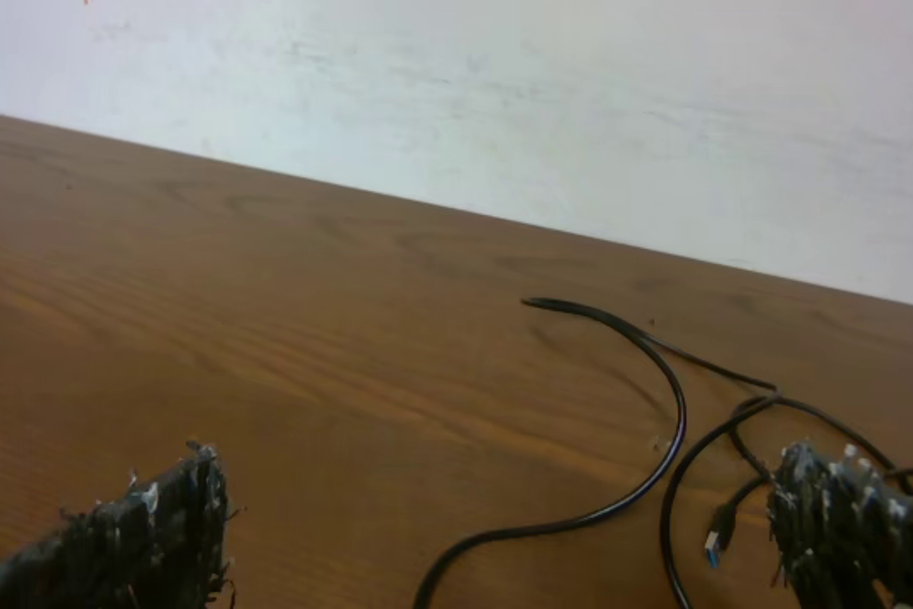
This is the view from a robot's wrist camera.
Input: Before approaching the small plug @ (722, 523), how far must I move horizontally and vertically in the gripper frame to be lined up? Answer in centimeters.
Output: Move 12.7 centimeters right and 16.1 centimeters down.
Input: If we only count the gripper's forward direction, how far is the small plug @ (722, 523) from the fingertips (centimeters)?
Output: The small plug @ (722, 523): 14.9 centimeters.
